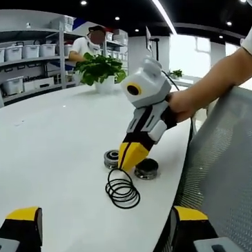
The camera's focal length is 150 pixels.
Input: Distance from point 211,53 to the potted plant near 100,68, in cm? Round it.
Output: 512 centimetres
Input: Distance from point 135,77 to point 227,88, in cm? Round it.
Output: 22 centimetres
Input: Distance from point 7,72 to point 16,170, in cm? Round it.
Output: 260 centimetres
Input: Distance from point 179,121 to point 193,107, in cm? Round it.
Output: 4 centimetres
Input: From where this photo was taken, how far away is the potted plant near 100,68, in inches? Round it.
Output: 36 inches
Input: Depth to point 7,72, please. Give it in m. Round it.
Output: 1.80 metres
